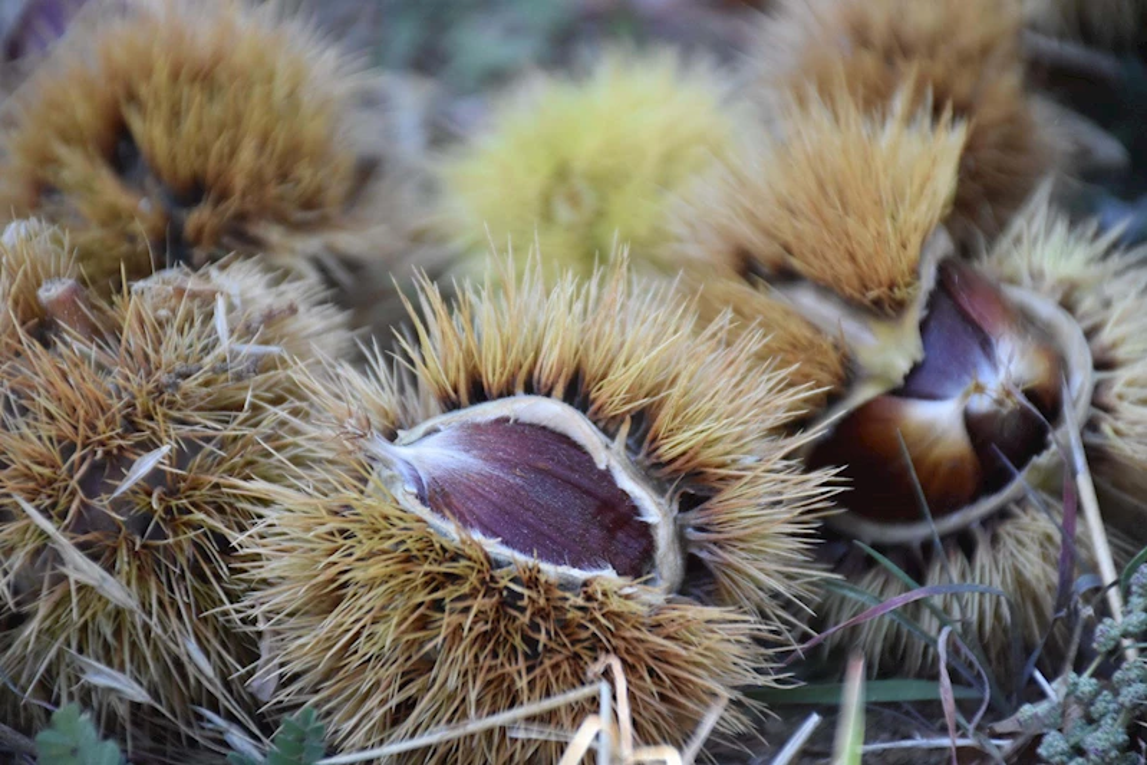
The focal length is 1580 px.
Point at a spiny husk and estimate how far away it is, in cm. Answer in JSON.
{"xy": [518, 619], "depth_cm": 17.1}
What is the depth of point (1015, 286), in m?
0.21
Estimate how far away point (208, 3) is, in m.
0.22
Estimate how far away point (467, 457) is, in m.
0.18
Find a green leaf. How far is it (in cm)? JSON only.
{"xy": [870, 693], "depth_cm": 20.1}
